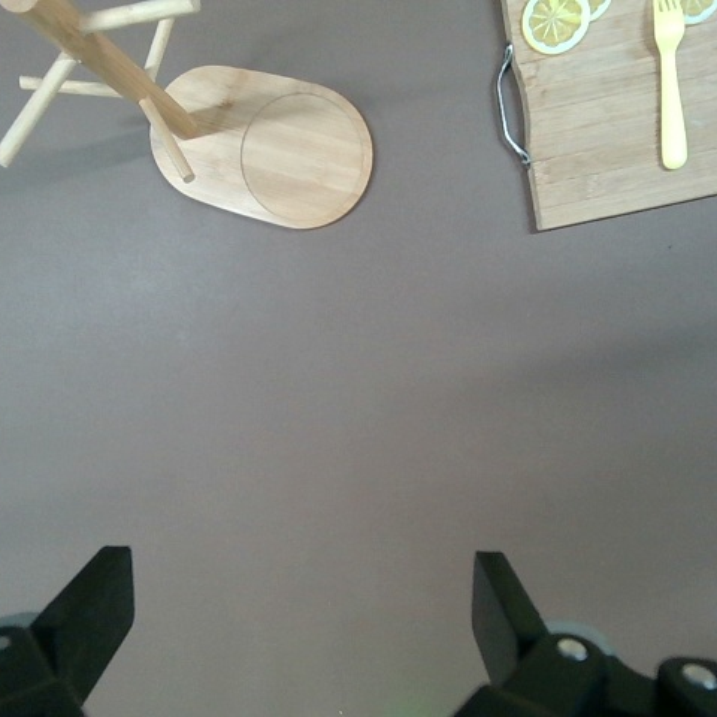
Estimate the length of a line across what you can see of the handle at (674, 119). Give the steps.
Real size: about 10.1 cm
Edge pixels: (674, 54), (674, 168)
Size in pixels = 168 - 54 = 114 px
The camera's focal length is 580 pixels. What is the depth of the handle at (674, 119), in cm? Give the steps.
Depth = focal length * real size / size in pixels = 580 * 10.1 / 114 = 51.4 cm
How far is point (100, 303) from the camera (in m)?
0.598
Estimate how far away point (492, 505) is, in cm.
62.1
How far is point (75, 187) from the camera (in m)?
0.581
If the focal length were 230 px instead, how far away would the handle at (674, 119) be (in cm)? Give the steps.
Depth = focal length * real size / size in pixels = 230 * 10.1 / 114 = 20.4 cm
